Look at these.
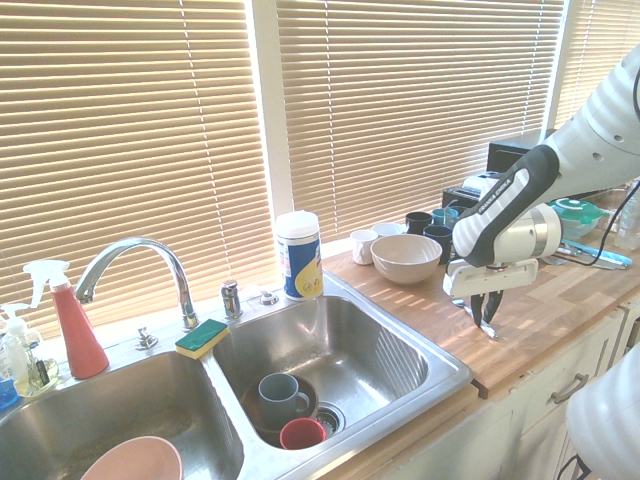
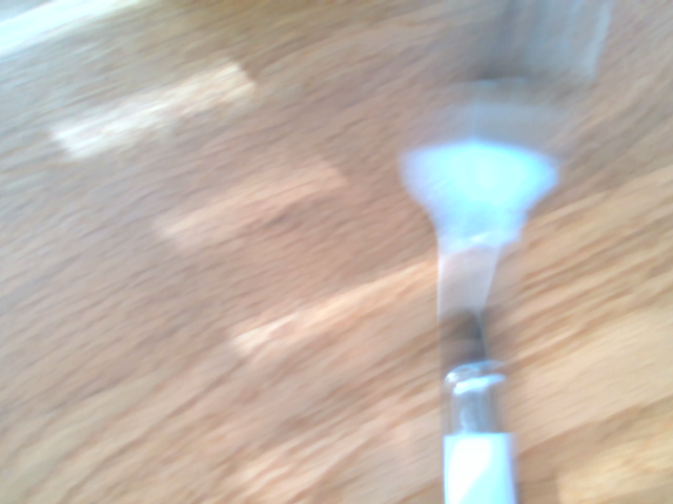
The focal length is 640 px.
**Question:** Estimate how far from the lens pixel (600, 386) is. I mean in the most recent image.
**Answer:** Around 13.4 inches.

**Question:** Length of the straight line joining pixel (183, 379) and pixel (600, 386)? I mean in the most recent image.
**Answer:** 8.7 inches

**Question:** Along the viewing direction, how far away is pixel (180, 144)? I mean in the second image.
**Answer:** It's 13.8 inches away.

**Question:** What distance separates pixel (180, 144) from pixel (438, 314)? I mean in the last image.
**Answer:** About 6.6 inches apart.

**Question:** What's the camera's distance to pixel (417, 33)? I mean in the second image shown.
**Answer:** Around 14.2 inches.

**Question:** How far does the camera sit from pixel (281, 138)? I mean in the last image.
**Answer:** Close to 13.8 inches.

